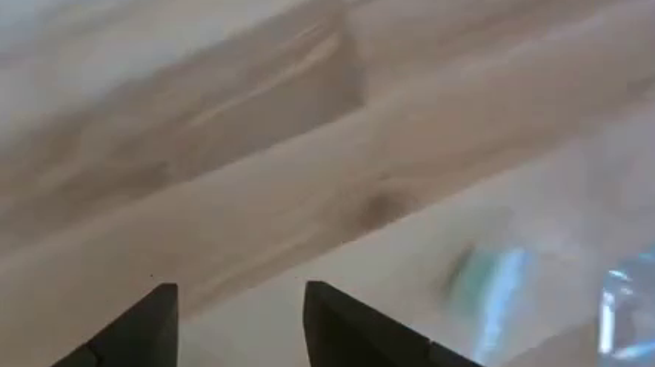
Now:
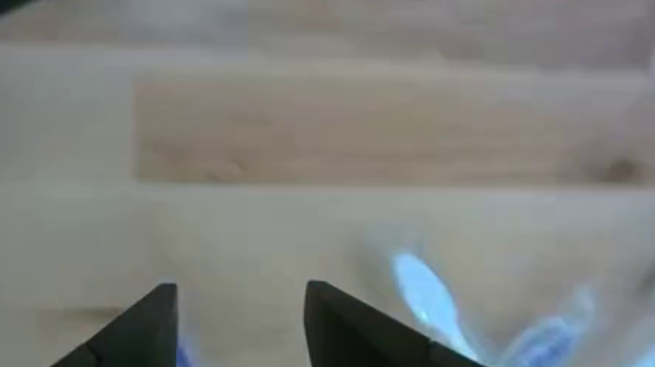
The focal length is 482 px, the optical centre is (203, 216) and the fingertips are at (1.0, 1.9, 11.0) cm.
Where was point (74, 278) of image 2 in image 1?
out of view
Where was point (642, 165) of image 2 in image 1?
[397, 194]
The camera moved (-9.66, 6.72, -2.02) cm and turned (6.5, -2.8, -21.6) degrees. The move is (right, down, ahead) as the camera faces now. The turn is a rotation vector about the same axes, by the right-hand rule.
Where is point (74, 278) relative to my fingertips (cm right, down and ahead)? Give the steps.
In image 1: out of view, so can't triangulate
Depth: about 16.8 cm
Right of the camera = (x - centre x) * depth / focal length = (74 - 203) * 16.8 / 482 = -4.5 cm
Down from the camera = (y - centre y) * depth / focal length = (278 - 216) * 16.8 / 482 = 2.2 cm
Offset = (right, down, depth) - fingertips = (-4.5, 2.2, 16.8) - (1.0, 1.9, 11.0) = (-5.5, 0.3, 5.8) cm
Between the fingers? no
